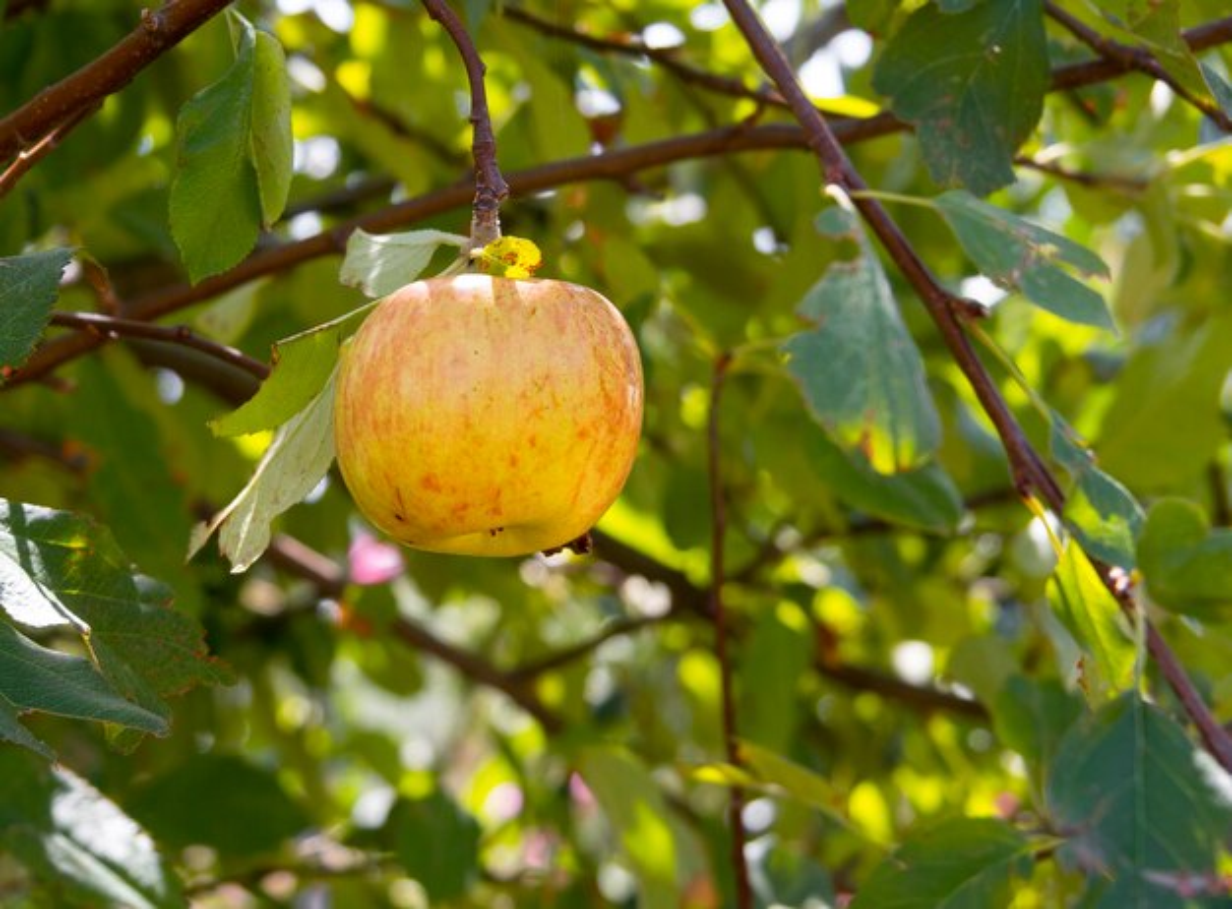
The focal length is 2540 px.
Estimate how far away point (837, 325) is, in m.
0.63
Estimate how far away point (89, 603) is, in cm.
62.2
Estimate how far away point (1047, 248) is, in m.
0.68
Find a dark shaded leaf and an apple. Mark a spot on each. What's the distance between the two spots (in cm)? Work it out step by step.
Dark shaded leaf: pixel (862, 361), depth: about 62.7 cm
Apple: pixel (489, 412), depth: about 58.7 cm
Difference in the image plane: about 9.1 cm
Depth difference = 62.7 - 58.7 = 4.0 cm
Distance = sqrt(difference in the image plane^2 + depth difference^2) = sqrt(9.1^2 + 4.0^2) = 9.9 cm
